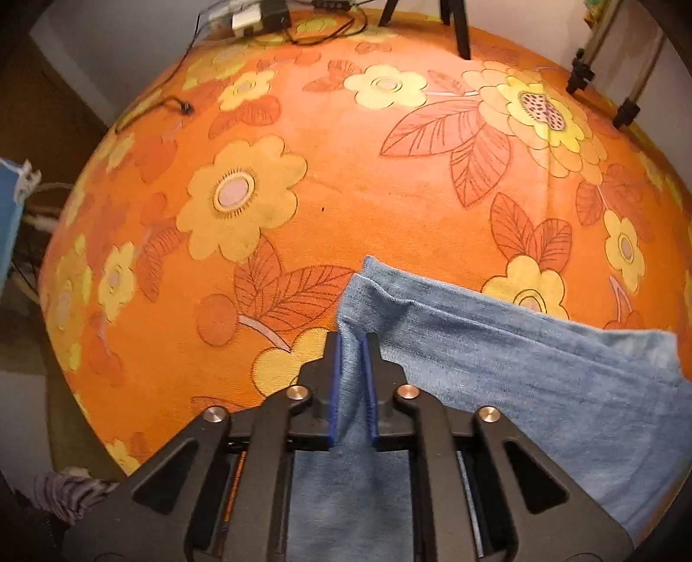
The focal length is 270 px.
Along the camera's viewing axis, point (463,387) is 111 mm out.
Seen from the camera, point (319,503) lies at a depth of 101 mm.
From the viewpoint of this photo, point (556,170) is 141 mm away.
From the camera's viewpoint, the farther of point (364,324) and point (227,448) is point (364,324).
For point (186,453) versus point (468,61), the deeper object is point (468,61).
